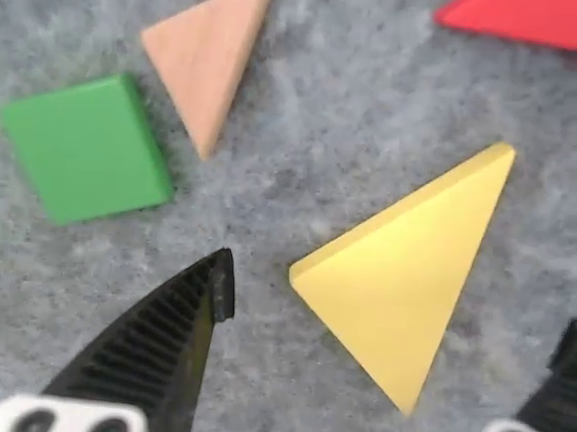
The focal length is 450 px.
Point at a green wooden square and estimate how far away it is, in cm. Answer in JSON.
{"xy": [89, 152], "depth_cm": 11.9}
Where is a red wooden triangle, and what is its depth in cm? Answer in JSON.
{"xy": [527, 3], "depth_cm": 10.3}
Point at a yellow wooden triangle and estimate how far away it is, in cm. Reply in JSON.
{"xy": [385, 283], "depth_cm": 13.3}
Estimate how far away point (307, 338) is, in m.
0.155
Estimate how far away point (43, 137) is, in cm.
11.8
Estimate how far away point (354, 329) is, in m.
0.141
